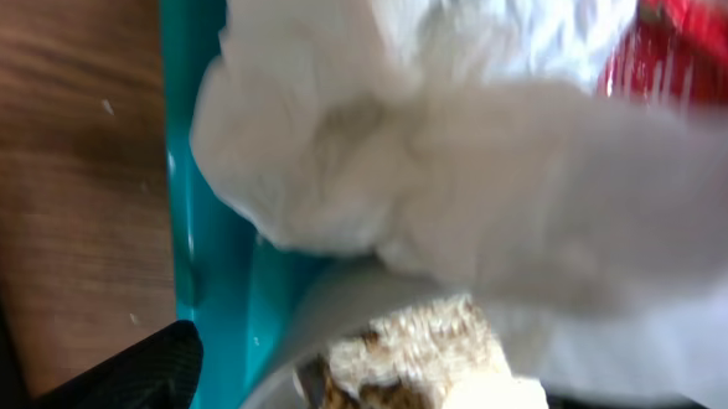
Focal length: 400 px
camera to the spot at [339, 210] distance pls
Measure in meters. About 0.075 meters.
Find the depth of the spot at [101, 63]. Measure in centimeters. About 9.4 centimeters.
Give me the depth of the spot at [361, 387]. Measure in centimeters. About 11.0 centimeters.
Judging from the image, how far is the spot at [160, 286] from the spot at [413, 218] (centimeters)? About 9.0 centimeters.
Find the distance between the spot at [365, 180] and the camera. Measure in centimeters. About 7.5 centimeters.
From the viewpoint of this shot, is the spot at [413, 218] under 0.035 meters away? No.
